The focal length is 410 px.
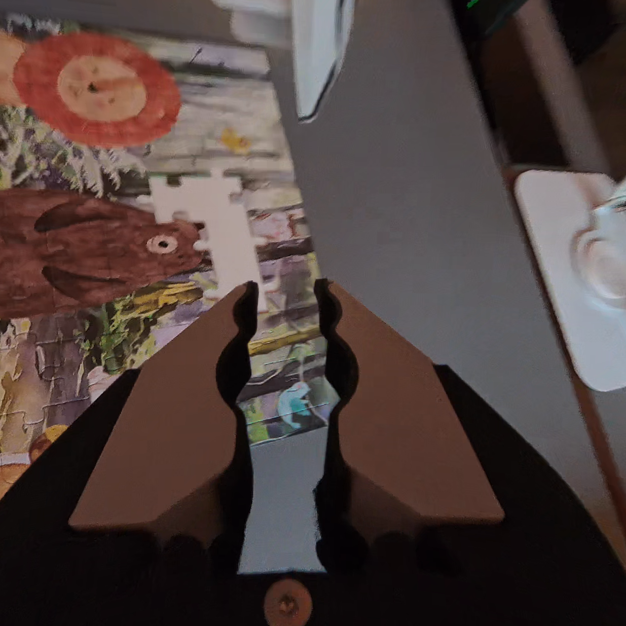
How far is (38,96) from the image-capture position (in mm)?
253

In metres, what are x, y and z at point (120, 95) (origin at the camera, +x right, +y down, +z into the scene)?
(-0.132, -0.149, 0.276)

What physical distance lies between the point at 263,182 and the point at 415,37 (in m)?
0.258

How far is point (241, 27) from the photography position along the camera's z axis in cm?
21.4

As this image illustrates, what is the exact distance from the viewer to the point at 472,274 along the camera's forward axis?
14.26 inches

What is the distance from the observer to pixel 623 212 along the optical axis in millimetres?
471

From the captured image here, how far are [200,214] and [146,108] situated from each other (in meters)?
0.084

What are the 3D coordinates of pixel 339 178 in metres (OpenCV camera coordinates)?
(0.021, -0.108, 0.333)

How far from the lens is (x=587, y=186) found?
46.3 centimetres

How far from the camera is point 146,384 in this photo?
8.8 cm

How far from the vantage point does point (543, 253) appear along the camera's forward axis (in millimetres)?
403

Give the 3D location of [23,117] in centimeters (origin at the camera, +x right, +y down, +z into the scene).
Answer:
(-17.8, -12.0, 24.5)

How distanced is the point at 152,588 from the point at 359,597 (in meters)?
0.026

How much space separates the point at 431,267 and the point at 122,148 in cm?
24.7

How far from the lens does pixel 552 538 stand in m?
0.062

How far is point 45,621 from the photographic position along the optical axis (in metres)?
0.050
